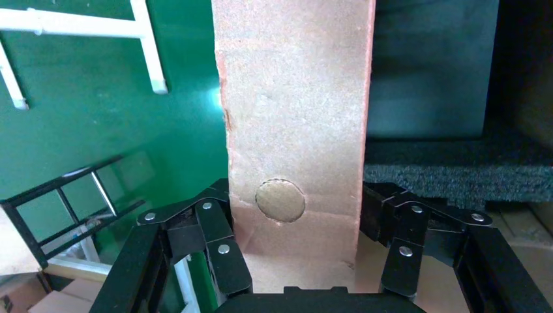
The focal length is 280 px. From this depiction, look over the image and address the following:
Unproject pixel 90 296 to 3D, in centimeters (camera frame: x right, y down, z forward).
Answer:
(-70.9, 52.0, 107.0)

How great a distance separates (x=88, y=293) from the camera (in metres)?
1.084

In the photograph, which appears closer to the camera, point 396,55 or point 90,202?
point 396,55

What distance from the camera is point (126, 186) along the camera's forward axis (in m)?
1.477

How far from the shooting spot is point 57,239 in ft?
4.656

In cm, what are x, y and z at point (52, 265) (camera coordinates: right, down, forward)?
(-99.0, 46.7, 123.8)

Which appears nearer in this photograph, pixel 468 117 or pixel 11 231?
pixel 468 117

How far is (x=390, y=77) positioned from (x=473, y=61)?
9.5 cm

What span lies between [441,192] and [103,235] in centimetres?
186.5

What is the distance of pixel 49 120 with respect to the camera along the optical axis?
145.4 centimetres

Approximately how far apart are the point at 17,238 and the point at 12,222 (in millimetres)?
71

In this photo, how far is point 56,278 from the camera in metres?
1.249

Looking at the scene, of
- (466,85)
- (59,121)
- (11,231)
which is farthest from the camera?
(59,121)

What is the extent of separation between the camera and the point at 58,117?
1.422 metres

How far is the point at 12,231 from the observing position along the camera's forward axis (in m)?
1.019

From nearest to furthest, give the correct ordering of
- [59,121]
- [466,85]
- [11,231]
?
[466,85]
[11,231]
[59,121]

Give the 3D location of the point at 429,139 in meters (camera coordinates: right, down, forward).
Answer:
(0.209, -0.028, 0.387)

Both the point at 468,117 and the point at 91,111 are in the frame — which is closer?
the point at 468,117

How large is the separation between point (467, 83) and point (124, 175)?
1509 mm

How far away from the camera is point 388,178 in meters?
0.318

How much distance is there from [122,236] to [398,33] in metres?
1.750

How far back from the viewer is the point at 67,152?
1.507 metres

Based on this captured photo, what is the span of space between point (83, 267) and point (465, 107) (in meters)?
1.458
